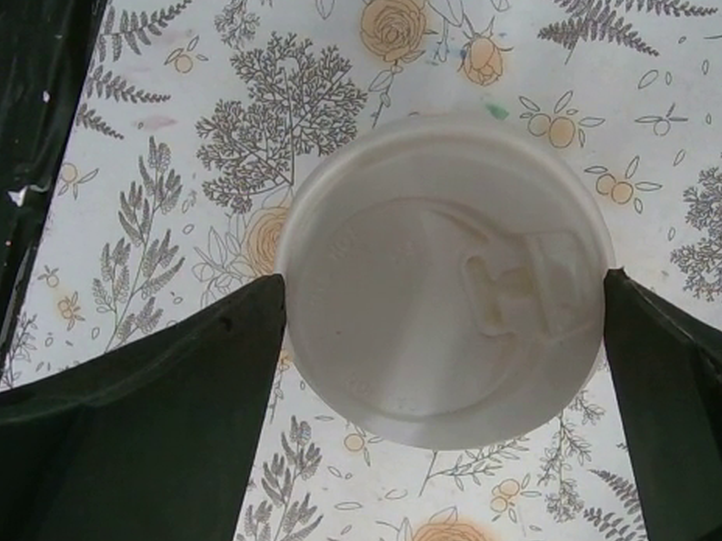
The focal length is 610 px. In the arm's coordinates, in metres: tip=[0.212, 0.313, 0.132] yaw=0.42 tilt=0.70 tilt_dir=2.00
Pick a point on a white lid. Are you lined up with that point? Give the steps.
White lid: pixel (445, 257)
Going straight down, the gripper lands at: (443, 288)
Offset right in the image: about 0.001 m
Offset up in the image: about 0.008 m
Image right, in the arm's axes = (cos(yaw), sin(yaw)) = (cos(0.42), sin(0.42)) = (0.913, 0.408)
Image up, in the arm's axes = (-sin(yaw), cos(yaw)) = (-0.408, 0.913)
Move = offset right * image right + offset up * image up = 0.001 * (0.913, 0.408) + 0.008 * (-0.408, 0.913) = (-0.002, 0.008) m
Goal = tip + move = (0.212, 0.313) + (-0.002, 0.008) = (0.210, 0.321) m
Length of the move = sqrt((-0.002)^2 + 0.008^2) = 0.008 m
Lined up (within 0.02 m)? 0.008 < 0.02, so yes
